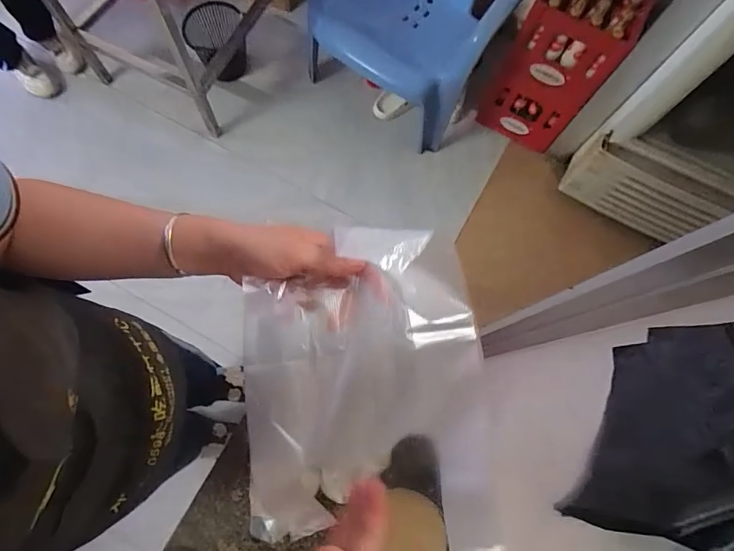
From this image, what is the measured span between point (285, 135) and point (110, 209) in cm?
139.5

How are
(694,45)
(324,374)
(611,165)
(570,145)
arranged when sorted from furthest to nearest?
1. (570,145)
2. (611,165)
3. (694,45)
4. (324,374)

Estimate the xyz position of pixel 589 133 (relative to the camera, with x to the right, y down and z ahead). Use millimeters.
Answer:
(698, -446, 1409)

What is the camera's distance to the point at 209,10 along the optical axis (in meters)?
1.474

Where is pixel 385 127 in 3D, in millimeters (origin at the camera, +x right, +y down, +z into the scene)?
(62, -542, 1610)

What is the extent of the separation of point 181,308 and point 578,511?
1203 millimetres

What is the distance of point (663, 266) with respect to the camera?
47.8 cm

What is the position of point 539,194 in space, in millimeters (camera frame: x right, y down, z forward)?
(602, -282, 1556)

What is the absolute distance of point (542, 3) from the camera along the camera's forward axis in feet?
3.897

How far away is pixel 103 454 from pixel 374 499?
316mm

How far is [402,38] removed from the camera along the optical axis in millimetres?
1406

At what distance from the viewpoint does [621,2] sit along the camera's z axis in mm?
1211

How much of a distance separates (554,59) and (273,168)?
990 millimetres

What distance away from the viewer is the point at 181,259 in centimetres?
35.1

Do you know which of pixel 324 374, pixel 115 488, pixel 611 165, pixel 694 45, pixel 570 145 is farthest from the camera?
pixel 570 145

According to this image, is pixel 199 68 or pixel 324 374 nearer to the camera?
pixel 324 374

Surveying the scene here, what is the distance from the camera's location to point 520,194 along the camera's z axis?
1.590 metres

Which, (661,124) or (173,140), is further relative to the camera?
(173,140)

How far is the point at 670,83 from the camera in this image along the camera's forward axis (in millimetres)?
1052

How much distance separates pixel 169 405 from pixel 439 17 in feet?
4.608

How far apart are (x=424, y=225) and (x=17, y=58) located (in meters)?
1.522

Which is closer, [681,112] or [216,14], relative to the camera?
[681,112]

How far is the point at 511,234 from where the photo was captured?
161.5 centimetres
